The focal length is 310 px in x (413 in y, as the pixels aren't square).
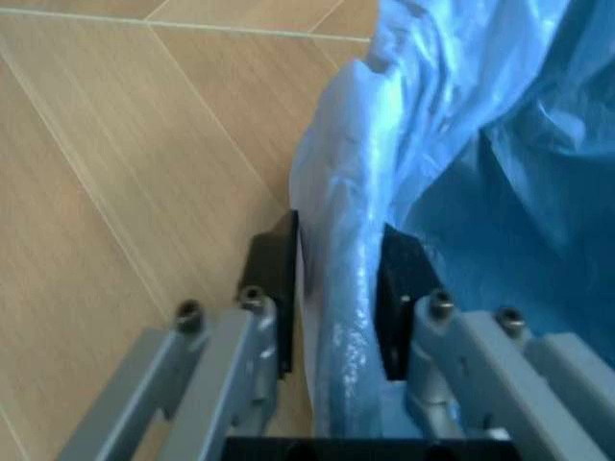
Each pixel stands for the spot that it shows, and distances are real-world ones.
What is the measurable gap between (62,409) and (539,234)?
39.1 cm

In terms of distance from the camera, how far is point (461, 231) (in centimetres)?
22.7

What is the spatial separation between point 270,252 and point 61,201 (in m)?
0.31

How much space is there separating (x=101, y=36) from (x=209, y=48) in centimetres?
12.4

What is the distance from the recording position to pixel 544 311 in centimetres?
21.7

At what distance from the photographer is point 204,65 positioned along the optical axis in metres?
0.35

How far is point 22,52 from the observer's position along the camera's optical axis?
346mm

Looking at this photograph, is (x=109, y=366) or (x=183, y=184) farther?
(x=183, y=184)

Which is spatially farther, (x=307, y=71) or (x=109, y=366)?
(x=307, y=71)

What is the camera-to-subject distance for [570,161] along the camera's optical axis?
0.18 meters

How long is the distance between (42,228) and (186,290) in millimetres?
153

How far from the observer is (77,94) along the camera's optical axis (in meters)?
0.34

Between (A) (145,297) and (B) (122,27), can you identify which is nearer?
(A) (145,297)

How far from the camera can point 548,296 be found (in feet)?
0.70

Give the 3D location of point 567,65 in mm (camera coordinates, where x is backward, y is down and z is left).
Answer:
(-163, -65, -137)

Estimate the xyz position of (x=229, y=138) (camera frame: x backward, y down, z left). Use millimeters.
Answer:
(-339, -76, 84)

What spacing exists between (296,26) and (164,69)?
0.515ft

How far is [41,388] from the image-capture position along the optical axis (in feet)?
0.90

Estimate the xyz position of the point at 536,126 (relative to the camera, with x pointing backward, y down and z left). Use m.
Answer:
(-0.178, -0.046, -0.132)

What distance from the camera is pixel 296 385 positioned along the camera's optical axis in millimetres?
282

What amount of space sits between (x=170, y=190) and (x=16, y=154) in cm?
16.1
